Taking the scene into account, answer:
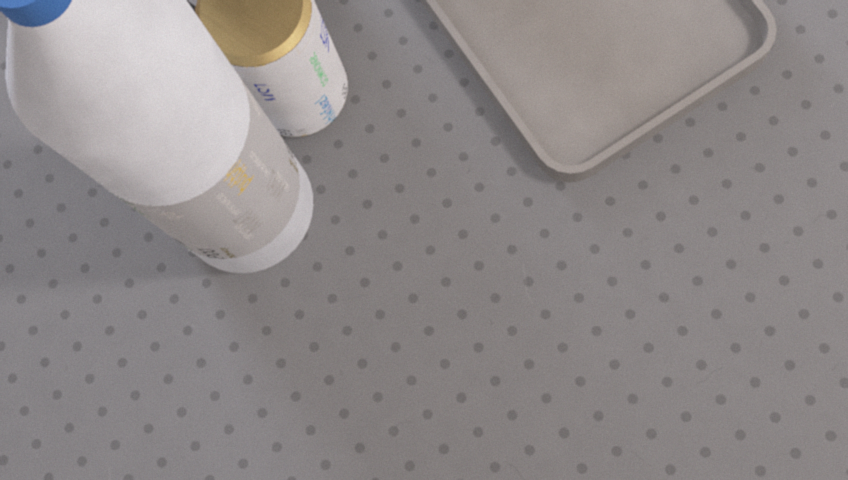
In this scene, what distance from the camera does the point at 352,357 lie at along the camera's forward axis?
2.138 ft

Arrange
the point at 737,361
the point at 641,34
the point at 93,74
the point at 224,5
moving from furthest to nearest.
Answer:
the point at 641,34 → the point at 737,361 → the point at 224,5 → the point at 93,74

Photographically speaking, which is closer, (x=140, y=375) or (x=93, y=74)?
(x=93, y=74)

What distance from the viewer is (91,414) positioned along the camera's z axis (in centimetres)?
66.0

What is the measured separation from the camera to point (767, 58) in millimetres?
671

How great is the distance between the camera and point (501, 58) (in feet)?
2.252

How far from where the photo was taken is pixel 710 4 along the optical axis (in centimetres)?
68.0

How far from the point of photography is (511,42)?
688 mm

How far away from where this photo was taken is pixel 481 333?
25.47 inches

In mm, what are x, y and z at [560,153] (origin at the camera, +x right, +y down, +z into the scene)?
(86, -54, 667)

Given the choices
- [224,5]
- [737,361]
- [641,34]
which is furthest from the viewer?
[641,34]

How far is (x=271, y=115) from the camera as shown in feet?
2.136

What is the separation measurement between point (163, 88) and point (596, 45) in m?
0.332

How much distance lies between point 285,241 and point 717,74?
0.951ft

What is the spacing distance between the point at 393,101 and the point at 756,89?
23.0 cm

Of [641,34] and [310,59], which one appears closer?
[310,59]

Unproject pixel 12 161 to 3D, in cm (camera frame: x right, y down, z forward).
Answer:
(-27.4, -5.2, 70.8)

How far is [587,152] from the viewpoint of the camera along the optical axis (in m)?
0.665

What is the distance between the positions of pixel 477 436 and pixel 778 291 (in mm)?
200

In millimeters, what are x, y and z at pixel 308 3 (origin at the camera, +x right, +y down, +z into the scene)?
(-63, -129, 581)

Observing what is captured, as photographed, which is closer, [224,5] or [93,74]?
[93,74]

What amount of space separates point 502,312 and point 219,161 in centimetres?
21.8

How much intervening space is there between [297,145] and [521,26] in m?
0.165
